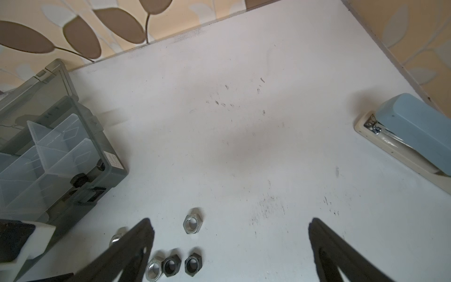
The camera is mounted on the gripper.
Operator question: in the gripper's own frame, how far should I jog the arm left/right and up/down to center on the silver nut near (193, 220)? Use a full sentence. It's 5.6 cm to the left and 12.5 cm down in the gripper's frame.
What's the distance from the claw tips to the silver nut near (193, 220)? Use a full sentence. From the end effector fingertips to the silver nut near (193, 220) it is 16.9 cm.
